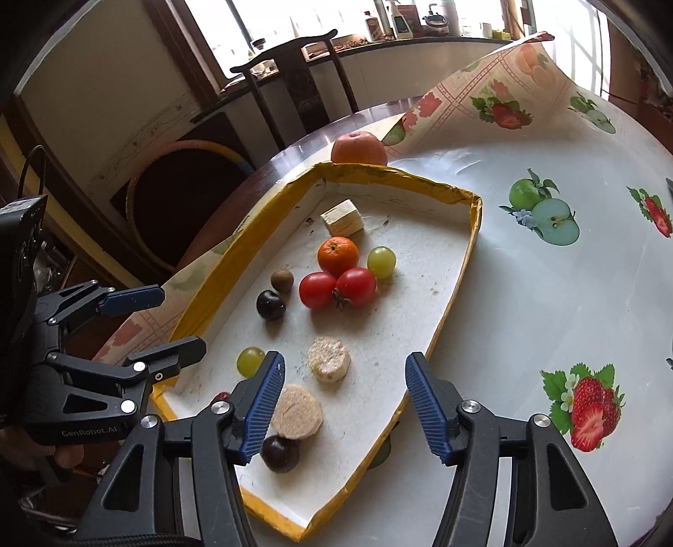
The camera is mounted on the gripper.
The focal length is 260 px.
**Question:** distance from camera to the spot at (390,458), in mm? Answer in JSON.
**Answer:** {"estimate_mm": 142}

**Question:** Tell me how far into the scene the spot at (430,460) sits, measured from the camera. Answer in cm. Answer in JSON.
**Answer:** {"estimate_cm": 13.4}

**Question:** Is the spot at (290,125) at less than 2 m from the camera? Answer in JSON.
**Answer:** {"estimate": true}

